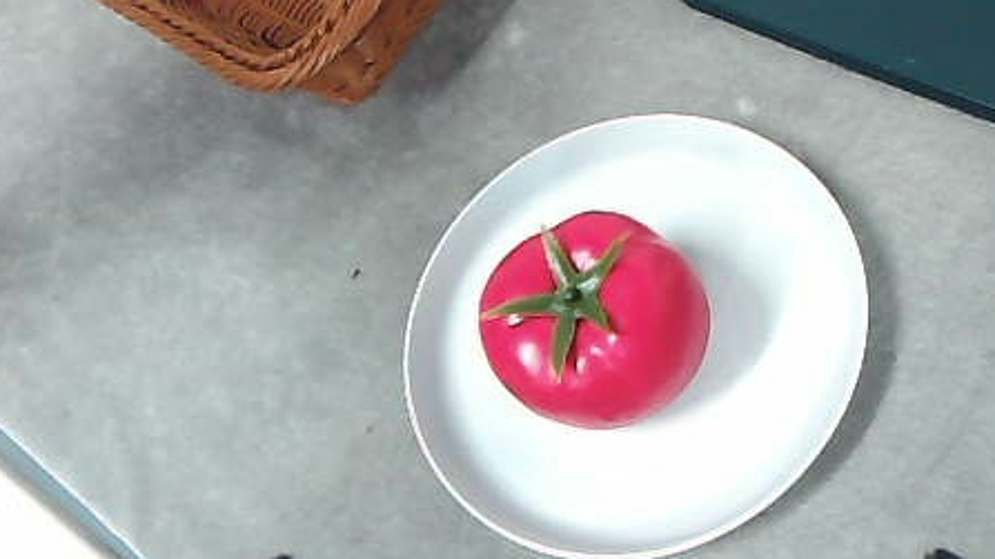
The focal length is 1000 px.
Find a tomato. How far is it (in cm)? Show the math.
Pixel: (597, 308)
Edges: (518, 244), (671, 397)
Apparent size = sqrt((671 - 518)^2 + (397 - 244)^2) = 216 px
Physical size: about 8.1 cm
Depth = focal length * physical size / apparent size = 1000 * 8.1 / 216 = 37.5 cm
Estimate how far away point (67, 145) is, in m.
0.551
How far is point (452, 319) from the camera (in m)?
0.427
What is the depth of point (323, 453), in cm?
42.9
